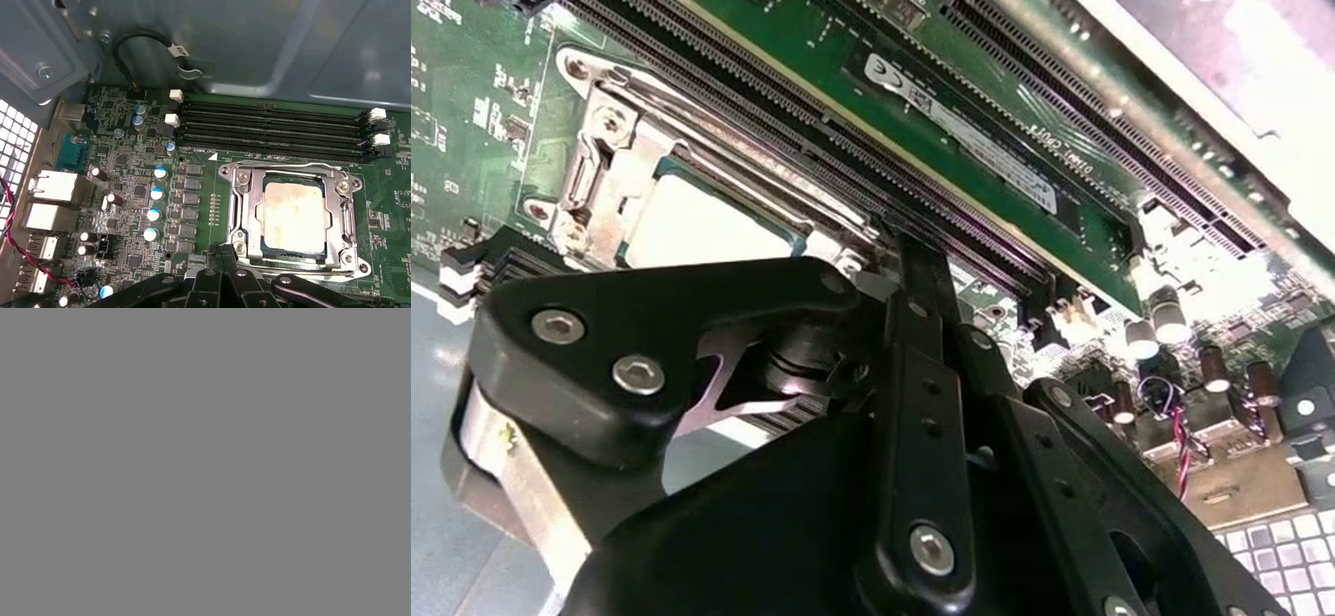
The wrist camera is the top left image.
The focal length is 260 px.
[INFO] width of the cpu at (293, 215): 4.4 centimeters
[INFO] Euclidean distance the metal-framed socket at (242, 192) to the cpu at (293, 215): 3.6 centimeters
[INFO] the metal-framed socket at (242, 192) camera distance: 17.5 centimeters
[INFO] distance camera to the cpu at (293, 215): 16.6 centimeters
